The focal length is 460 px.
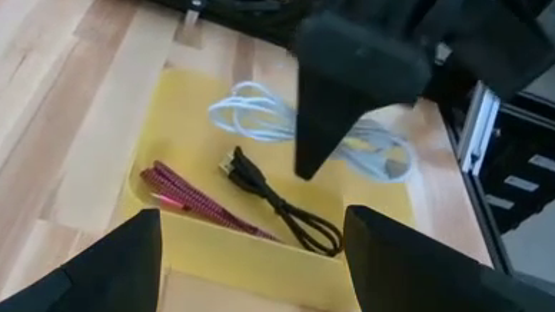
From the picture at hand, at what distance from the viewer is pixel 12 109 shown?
0.321 m

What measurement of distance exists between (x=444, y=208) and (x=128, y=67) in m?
0.319

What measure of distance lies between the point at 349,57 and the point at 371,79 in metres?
0.012

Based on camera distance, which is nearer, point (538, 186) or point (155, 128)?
point (155, 128)

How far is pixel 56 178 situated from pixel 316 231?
19.6 centimetres

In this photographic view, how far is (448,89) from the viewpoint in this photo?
0.571 meters

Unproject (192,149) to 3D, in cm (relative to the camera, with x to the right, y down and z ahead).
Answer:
(-6.9, -0.5, 36.6)

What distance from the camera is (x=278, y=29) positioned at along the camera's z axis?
1.686 ft

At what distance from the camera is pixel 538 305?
0.221 ft

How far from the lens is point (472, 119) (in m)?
0.522

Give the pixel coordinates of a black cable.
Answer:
[285,211]

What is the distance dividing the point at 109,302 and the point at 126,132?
30.6cm

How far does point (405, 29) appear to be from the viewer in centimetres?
24.1

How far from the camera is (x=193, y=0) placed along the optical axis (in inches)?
18.64

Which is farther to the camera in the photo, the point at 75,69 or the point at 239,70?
the point at 239,70

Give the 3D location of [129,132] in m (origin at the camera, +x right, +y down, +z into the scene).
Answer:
(-0.117, -0.019, 0.354)

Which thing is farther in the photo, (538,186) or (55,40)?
(538,186)

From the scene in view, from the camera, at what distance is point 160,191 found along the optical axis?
32.3 cm
